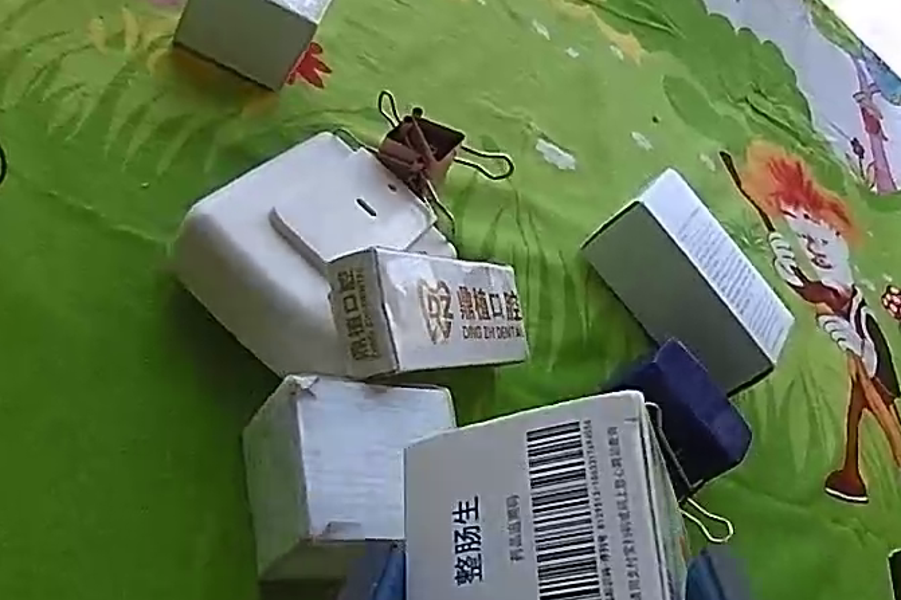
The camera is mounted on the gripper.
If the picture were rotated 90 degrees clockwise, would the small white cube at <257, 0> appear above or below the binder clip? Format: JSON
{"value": "above"}
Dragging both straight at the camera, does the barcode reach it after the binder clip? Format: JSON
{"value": "no"}
